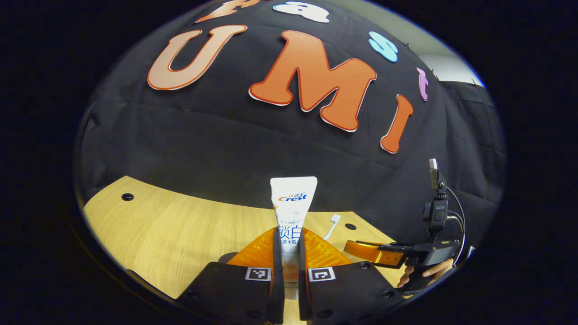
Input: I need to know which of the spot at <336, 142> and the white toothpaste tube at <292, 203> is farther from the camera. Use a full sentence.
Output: Of the spot at <336, 142> and the white toothpaste tube at <292, 203>, the more distant from the viewpoint is the spot at <336, 142>.
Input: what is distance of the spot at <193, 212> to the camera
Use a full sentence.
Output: The spot at <193, 212> has a depth from the camera of 37.2 cm.
